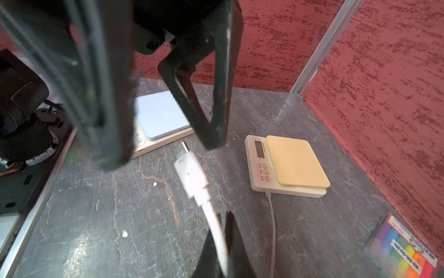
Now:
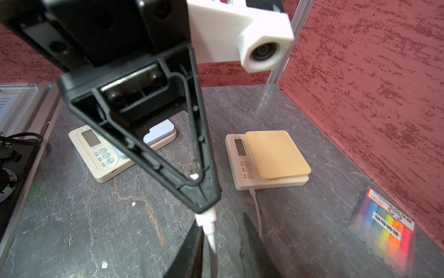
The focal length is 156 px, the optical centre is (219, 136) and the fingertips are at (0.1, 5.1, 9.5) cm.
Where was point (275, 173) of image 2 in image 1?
[293, 180]
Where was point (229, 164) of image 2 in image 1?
[247, 164]
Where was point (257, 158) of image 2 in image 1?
[275, 162]
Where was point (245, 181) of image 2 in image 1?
[262, 183]
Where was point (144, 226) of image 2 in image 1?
[162, 206]
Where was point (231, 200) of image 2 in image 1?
[246, 198]
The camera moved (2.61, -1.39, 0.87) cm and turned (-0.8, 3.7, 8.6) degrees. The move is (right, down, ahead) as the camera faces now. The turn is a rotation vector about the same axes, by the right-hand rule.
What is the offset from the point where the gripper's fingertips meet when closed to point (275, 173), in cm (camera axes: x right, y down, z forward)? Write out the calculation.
Match in image 1: (293, 180)
Lens distortion: small
Corrected for the turn = (293, 180) rotated by (0.8, -3.7, -8.6) degrees = (286, 166)
Disparity in x = 286 - 275 = 11 px
Pixels from centre = 286 - 219 = 67 px
Depth = (focal length × move right - pixels from centre × move ahead) / disparity = (156 × 2.61 - 67 × 0.87) / 11 = (407.16 - 58.29) / 11 = 348.87 / 11 = 31.7 cm
Right of the camera ≈ 11.6 cm
Down from the camera ≈ 7.0 cm
Offset = (right, down, depth) - fingertips = (11.6, 7.0, 31.7) - (0.1, 5.1, 9.5) = (11.5, 1.9, 22.2) cm
Between the fingers? no
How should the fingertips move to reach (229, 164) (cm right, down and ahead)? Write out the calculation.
Match in image 1: (247, 164)
Lens distortion: small
Corrected for the turn = (247, 164) rotated by (0.8, -3.7, -8.6) degrees = (240, 158)
Disparity in x = 240 - 229 = 11 px
Pixels from centre = 240 - 219 = 21 px
Depth = (focal length × move right - pixels from centre × move ahead) / disparity = (156 × 2.61 - 21 × 0.87) / 11 = (407.16 - 18.27) / 11 = 388.89 / 11 = 35.4 cm
Right of the camera ≈ 2.4 cm
Down from the camera ≈ 6.0 cm
Offset = (right, down, depth) - fingertips = (2.4, 6.0, 35.4) - (0.1, 5.1, 9.5) = (2.3, 0.9, 25.9) cm
Between the fingers? no
